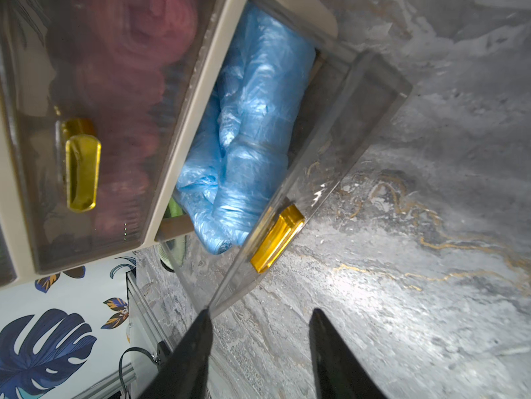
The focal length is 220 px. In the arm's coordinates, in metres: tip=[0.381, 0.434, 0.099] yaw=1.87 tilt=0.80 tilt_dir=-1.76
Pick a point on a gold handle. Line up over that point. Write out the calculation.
Gold handle: at (83, 147)
Spot straight below the gripper: (346, 261)
Gap right in the picture ≈ -0.066 m
Gap up in the picture ≈ 0.070 m
Picture right, in the arm's axes = (cos(yaw), sin(yaw)) = (cos(1.87), sin(1.87)) = (-0.295, 0.956)
Picture up, in the arm's axes = (-sin(yaw), cos(yaw)) = (-0.956, -0.295)
Move = gap right × picture right + gap up × picture up = -0.066 × (-0.295, 0.956) + 0.070 × (-0.956, -0.295) = (-0.047, -0.084) m
Target = tip + move = (0.381, 0.434) + (-0.047, -0.084) = (0.334, 0.350) m
Length of the move = √((-0.047)² + (-0.084)²) = 0.096 m
Lined up before moving (within 0.02 m)? 0.096 ≥ 0.02, so no
